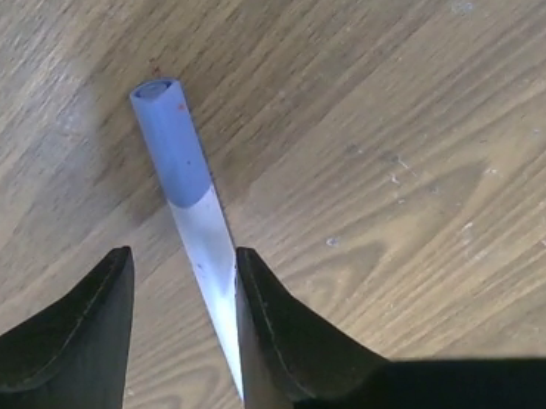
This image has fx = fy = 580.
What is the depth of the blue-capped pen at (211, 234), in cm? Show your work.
True span ~ 1.2 cm
Edge pixels: (184, 244), (227, 229)
Span in the image = sqrt((227 - 184)**2 + (244 - 229)**2) = 46 px
Distance = focal length * true span / span in the image = 580 * 1.2 / 46 = 15.1 cm
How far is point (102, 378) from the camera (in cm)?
10.2
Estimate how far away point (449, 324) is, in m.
0.188
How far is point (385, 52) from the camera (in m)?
0.138
